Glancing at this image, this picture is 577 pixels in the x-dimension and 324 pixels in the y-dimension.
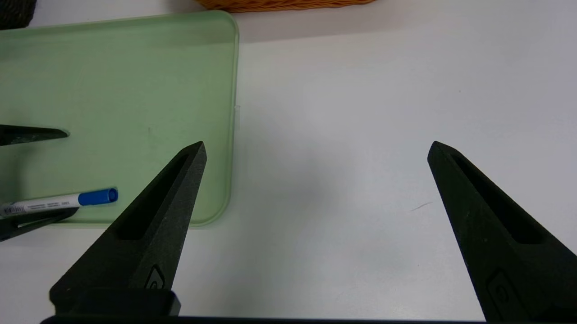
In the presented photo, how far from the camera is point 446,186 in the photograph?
10.4 cm

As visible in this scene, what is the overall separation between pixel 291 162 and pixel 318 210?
0.060m

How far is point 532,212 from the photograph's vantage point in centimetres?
28.0

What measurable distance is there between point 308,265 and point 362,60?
0.780 feet

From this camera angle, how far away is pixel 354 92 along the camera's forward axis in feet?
1.093

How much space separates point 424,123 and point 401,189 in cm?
7.7

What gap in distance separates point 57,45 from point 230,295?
41.4 centimetres

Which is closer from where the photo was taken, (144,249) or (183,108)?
(144,249)

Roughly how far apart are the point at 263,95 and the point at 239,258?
18.6 centimetres

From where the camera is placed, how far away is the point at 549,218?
0.907ft

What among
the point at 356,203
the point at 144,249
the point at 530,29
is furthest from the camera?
the point at 530,29

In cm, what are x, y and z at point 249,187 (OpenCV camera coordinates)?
(-4.5, 2.6, 32.2)

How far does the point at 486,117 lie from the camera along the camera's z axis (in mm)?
308

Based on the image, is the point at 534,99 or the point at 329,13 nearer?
the point at 534,99

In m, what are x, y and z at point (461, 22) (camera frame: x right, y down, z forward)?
(0.200, -0.166, 0.339)

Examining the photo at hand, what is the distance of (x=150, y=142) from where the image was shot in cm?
35.0

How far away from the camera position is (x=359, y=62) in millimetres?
342

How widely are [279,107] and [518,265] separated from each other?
0.295 m

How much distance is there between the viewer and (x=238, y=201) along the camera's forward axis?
0.320 metres

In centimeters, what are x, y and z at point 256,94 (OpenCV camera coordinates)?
(-4.1, -8.2, 34.8)

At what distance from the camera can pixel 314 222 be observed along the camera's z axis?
0.996 feet

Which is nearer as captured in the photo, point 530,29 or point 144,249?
point 144,249

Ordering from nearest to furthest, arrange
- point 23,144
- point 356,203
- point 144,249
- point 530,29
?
1. point 144,249
2. point 356,203
3. point 530,29
4. point 23,144
